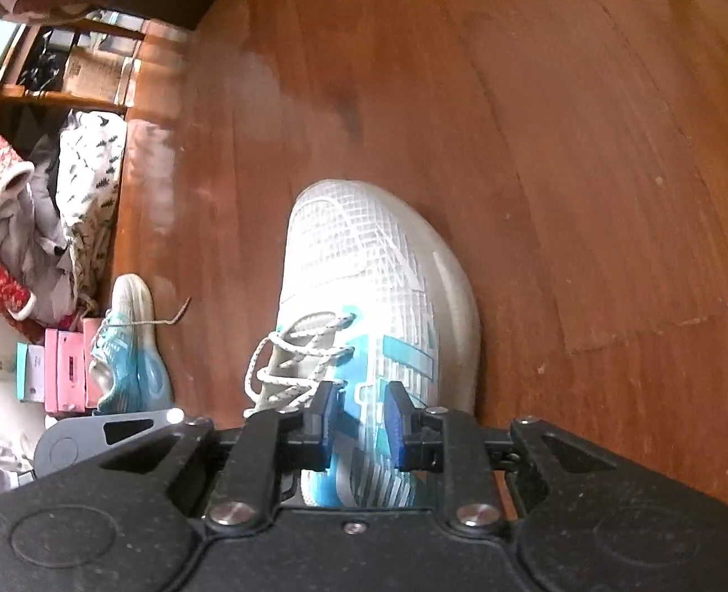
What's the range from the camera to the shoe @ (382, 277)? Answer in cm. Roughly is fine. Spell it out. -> twenty centimetres
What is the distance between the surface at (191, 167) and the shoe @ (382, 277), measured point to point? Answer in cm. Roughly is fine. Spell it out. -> forty-two centimetres
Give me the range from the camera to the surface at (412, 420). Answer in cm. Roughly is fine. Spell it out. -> eleven centimetres
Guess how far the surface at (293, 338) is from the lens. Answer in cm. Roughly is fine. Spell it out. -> twenty-one centimetres
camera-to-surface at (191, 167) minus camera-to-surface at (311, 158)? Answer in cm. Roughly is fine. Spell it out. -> eighteen centimetres
